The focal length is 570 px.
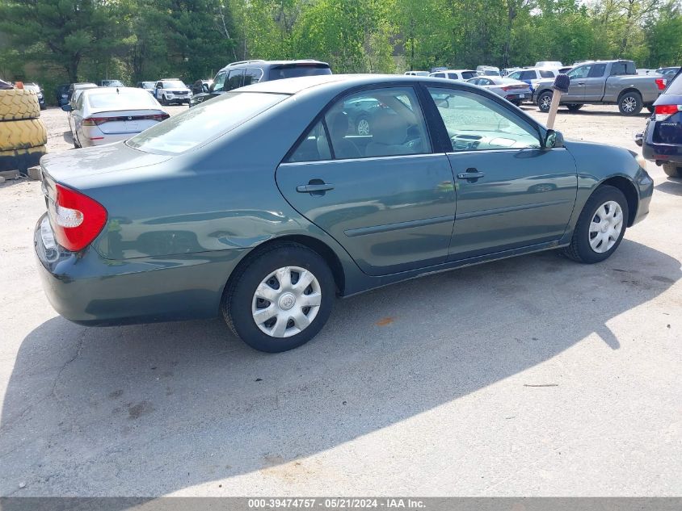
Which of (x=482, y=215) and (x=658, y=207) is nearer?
(x=482, y=215)

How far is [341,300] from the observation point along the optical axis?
4484 millimetres

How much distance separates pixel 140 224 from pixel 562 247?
138 inches

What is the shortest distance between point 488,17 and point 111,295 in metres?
49.8

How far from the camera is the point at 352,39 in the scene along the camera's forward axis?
4025 centimetres

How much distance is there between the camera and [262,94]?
391cm

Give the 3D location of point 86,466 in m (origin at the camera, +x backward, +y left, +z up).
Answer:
(-2.62, 1.17, -0.97)

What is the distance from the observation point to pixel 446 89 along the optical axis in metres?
4.17

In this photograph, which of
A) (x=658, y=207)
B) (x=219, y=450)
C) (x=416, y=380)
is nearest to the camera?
(x=219, y=450)

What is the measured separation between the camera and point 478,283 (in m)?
4.72

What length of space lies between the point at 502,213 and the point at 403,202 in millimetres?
920

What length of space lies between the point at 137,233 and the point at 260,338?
3.23ft

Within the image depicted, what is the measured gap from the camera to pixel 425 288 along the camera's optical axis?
4641mm

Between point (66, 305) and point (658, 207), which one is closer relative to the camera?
point (66, 305)

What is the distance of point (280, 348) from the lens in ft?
11.8

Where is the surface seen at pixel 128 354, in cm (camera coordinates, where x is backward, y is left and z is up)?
(-365, 135, -64)

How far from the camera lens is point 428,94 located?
4043mm

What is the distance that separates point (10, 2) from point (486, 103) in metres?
46.6

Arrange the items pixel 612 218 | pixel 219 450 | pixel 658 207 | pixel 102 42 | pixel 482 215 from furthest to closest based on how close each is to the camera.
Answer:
pixel 102 42, pixel 658 207, pixel 612 218, pixel 482 215, pixel 219 450

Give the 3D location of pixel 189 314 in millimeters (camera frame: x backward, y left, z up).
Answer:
(-3285, 871, -339)

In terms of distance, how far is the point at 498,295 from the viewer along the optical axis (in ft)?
14.7

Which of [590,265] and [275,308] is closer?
[275,308]

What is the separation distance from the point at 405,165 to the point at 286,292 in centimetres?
116
